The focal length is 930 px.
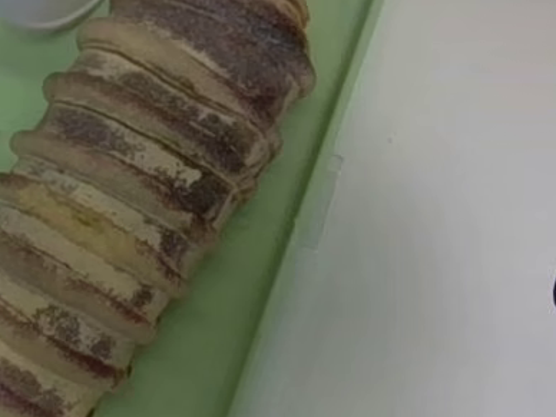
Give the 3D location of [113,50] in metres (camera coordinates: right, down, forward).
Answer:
(-0.048, -0.045, 0.269)

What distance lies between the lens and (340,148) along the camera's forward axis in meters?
0.302

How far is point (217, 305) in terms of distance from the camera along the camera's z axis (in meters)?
0.286

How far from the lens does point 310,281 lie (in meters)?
0.289

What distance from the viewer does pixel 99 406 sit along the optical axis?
0.912 ft

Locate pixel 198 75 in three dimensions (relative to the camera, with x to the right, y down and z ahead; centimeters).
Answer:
(-2.3, -3.7, 26.5)

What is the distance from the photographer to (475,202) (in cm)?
29.4

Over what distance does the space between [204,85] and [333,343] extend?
0.085 metres

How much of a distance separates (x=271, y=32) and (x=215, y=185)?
0.047m

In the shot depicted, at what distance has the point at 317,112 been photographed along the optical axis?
303mm

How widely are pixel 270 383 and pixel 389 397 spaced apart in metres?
0.035

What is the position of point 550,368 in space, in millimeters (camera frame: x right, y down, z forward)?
(76, 46, 278)

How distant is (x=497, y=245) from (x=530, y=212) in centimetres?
1.4

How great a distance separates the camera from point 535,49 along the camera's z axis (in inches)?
12.12

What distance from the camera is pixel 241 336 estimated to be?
283mm

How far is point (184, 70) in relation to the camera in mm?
265

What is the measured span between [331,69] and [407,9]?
3.1 centimetres
